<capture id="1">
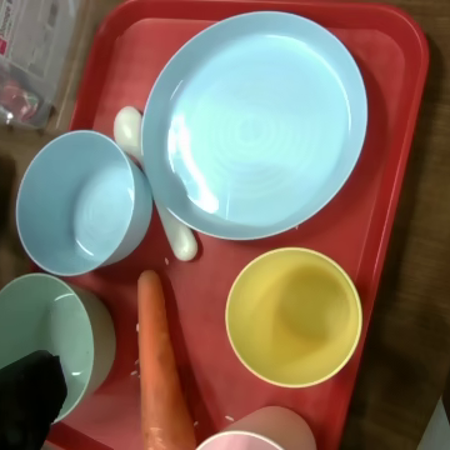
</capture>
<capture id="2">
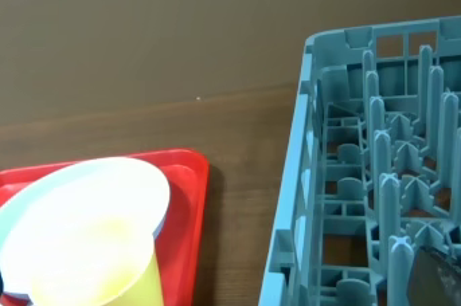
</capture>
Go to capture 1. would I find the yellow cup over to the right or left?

right

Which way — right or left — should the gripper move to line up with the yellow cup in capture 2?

left

